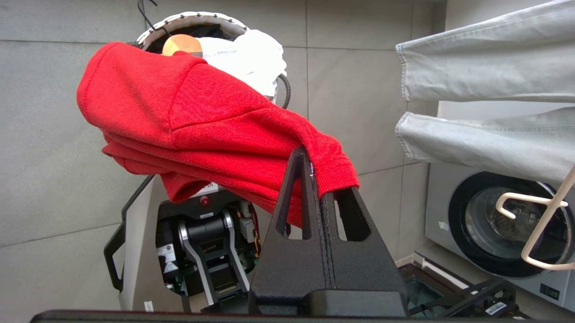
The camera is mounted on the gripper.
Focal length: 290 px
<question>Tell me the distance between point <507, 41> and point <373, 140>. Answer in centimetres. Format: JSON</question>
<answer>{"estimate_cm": 89.1}</answer>
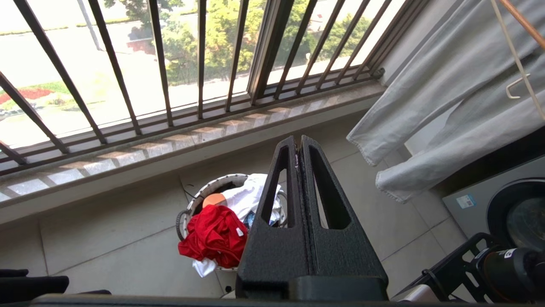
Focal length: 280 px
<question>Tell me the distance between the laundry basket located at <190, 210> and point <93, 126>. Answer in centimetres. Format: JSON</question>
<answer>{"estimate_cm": 45.2}</answer>
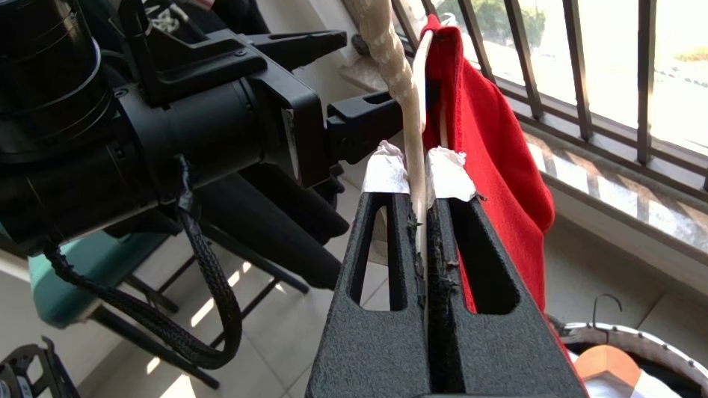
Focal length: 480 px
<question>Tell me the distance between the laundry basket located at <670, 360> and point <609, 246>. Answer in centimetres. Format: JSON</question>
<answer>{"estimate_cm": 47.4}</answer>
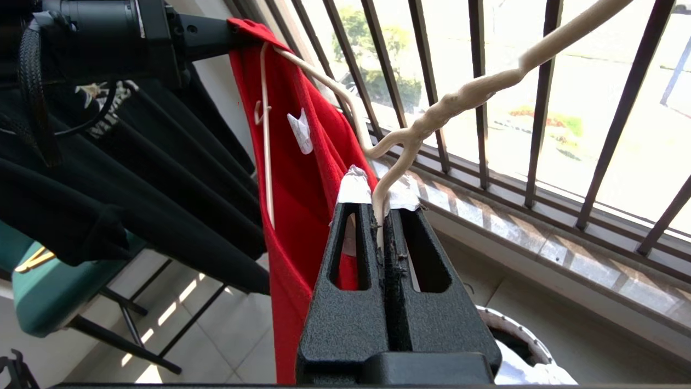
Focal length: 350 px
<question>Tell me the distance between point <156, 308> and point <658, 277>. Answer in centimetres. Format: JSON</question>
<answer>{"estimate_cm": 191.8}</answer>
